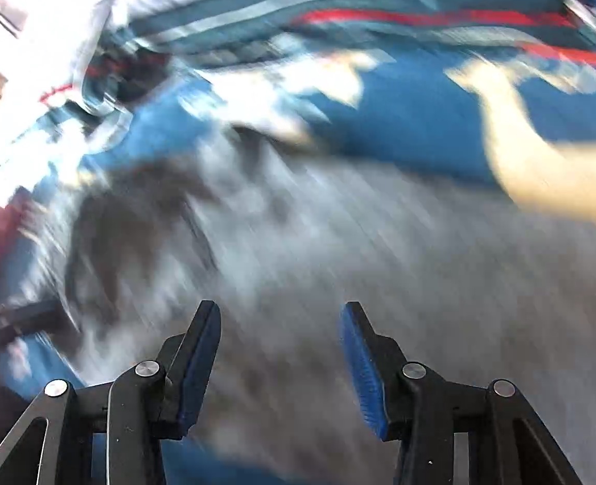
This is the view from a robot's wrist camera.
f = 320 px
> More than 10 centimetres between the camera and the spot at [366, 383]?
No.
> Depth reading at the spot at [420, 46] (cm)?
23.1 centimetres.
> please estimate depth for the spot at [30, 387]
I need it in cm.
27.0 centimetres.
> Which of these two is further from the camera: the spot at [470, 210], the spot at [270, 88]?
The spot at [270, 88].
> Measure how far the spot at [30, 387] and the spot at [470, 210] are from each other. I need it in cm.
50.9 centimetres.
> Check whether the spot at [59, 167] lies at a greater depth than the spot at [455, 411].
Yes.
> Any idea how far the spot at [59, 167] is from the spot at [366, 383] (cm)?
59.8 centimetres.
